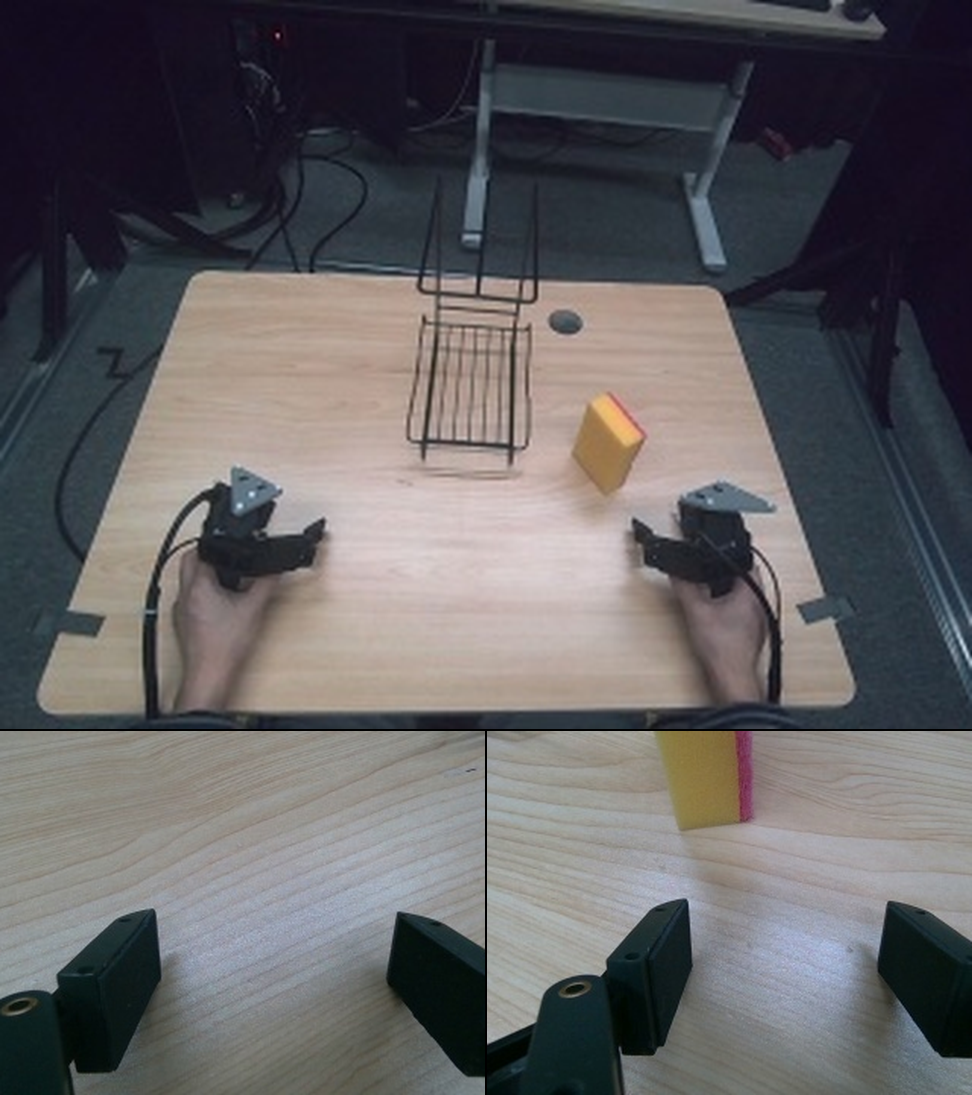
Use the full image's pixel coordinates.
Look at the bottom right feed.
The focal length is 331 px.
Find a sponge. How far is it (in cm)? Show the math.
Pixel: (705, 777)
Opposite edges: (668, 781), (753, 777)
Span in pixels = sqrt((753 - 668)^2 + (781 - 777)^2) = 85 px
True span ≈ 3.0 cm
Depth = focal length * true span / span in pixels = 331 * 3.0 / 85 = 11.7 cm
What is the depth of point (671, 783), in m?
0.114
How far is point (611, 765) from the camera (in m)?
0.155
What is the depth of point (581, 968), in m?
0.108
